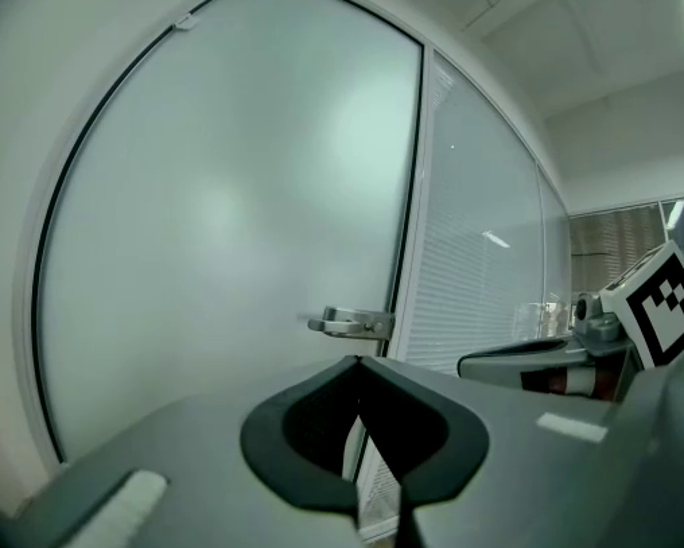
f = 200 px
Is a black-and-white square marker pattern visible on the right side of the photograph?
Yes, a black-and-white square marker pattern is visible on the right side.
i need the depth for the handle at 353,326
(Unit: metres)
0.460
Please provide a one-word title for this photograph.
Doorway
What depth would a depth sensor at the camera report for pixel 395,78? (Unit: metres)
0.537
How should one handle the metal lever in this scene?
One should grip it gently but securely and turn it smoothly, without forcing it.
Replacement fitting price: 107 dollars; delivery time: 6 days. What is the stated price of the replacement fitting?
107 dollars
